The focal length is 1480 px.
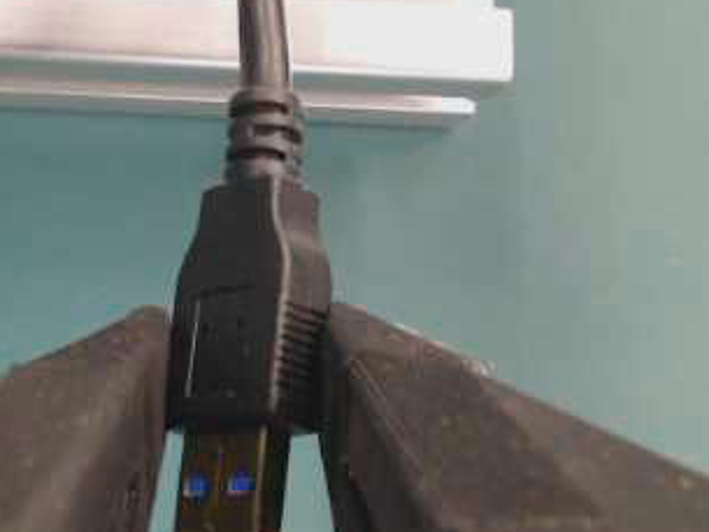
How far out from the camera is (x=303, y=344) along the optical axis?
0.155 meters

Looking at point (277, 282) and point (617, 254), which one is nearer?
point (277, 282)

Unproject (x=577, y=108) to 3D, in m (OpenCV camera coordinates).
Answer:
(0.037, -0.026, 0.251)

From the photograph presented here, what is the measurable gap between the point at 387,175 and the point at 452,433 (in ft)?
0.461

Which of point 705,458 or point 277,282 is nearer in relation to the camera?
point 277,282

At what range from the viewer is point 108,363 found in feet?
0.403

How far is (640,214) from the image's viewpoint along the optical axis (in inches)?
9.89

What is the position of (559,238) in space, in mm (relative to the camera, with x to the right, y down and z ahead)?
(33, -5, 247)

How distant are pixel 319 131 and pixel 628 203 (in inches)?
2.09

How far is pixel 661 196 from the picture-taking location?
253 mm

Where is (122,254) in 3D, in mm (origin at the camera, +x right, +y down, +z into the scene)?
(-36, -2, 230)

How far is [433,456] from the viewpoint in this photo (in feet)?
0.323

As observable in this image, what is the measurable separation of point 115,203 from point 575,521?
0.514 feet

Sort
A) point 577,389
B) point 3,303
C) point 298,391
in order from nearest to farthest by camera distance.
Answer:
point 298,391 → point 3,303 → point 577,389

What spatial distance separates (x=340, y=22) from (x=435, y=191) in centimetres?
4.6

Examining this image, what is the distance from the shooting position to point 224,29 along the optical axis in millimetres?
205

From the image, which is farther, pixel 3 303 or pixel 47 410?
pixel 3 303

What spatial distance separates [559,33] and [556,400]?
6.1 centimetres

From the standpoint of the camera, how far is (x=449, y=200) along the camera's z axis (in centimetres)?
24.4

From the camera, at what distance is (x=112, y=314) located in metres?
0.228

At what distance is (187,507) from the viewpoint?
151 mm

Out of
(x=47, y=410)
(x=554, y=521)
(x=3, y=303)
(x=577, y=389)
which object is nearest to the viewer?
(x=554, y=521)

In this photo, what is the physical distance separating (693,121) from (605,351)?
0.139ft
